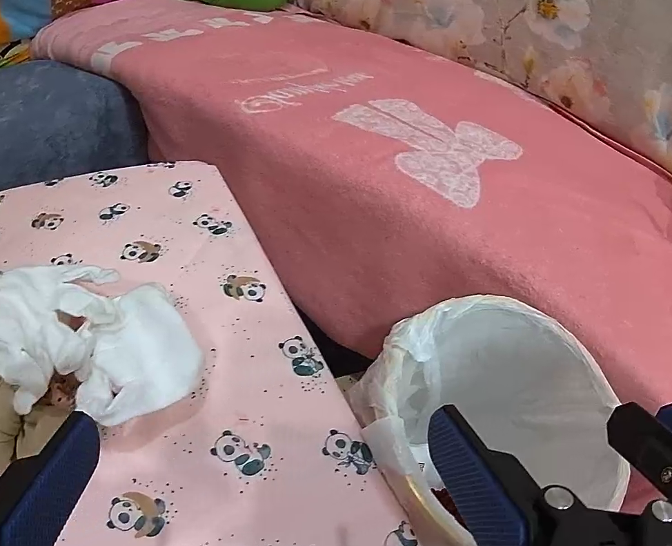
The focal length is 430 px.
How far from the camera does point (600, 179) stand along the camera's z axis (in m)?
0.617

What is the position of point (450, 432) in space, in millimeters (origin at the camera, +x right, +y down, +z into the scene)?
(31, 40, 102)

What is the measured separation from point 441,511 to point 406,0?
1082mm

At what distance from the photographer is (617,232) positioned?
19.80 inches

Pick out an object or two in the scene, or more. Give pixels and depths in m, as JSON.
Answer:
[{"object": "pink panda-print cloth", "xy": [228, 538], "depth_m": 0.204}, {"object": "pink blanket", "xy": [428, 199], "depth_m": 0.432}, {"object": "white liner", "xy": [524, 386], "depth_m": 0.415}]

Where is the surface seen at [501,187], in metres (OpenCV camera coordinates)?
(0.208, -0.105, 0.493)

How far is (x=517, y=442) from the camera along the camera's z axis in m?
0.427

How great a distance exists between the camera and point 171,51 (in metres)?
0.632

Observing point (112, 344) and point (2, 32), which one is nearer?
point (112, 344)

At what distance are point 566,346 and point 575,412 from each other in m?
0.067

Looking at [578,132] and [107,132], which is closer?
[107,132]

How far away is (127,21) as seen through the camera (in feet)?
2.464

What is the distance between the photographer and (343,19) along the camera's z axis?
3.433 feet

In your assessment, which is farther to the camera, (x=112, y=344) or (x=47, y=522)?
(x=112, y=344)

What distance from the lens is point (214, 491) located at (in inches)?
8.76

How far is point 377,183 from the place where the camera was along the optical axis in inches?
17.46

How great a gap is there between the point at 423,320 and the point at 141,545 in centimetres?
26.1

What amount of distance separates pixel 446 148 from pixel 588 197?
238mm
